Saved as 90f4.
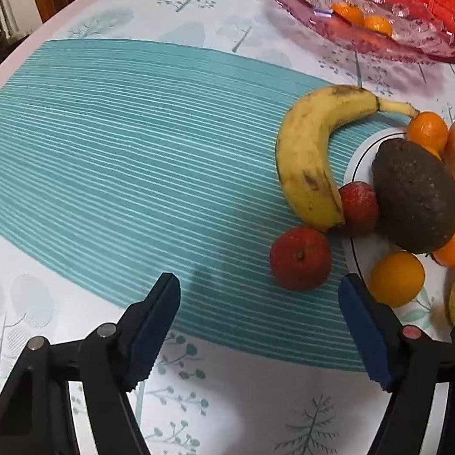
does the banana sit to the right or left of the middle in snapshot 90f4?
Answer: right
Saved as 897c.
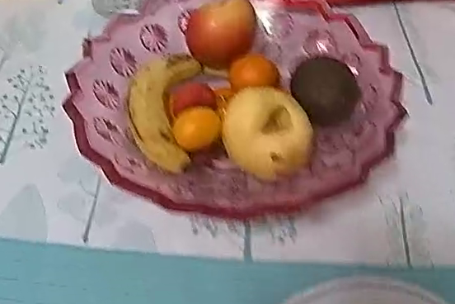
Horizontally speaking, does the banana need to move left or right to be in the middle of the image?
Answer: right
